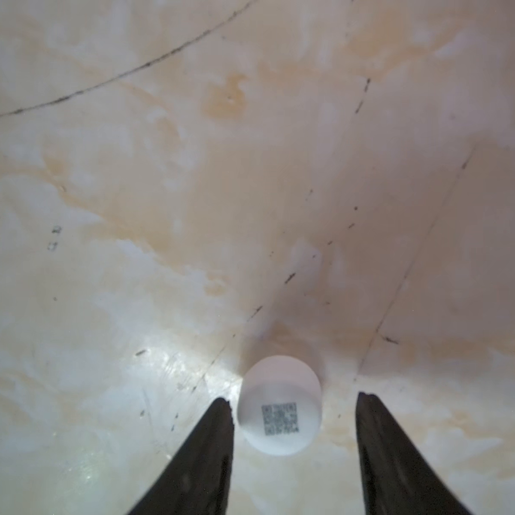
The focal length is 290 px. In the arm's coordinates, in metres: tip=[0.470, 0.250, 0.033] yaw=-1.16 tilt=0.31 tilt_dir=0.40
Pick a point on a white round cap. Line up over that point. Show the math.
White round cap: at (279, 410)
Going straight down, the gripper lands at: (296, 409)
Error right in the image ≈ -0.006 m
Error up in the image ≈ -0.001 m
Image right, in the arm's axes = (cos(yaw), sin(yaw)) = (cos(-1.16), sin(-1.16)) = (0.399, -0.917)
Image up, in the arm's axes = (-sin(yaw), cos(yaw)) = (0.917, 0.399)
Move = error right · image right + error up · image up = -0.006 · (0.399, -0.917) + (-0.001) · (0.917, 0.399) = (-0.003, 0.005) m
Goal = tip + move = (0.470, 0.250) + (-0.003, 0.005) = (0.467, 0.255) m
Length of the move = √((-0.003)² + 0.005²) = 0.006 m
Lined up already (within 0.02 m)? 0.006 < 0.02, so yes
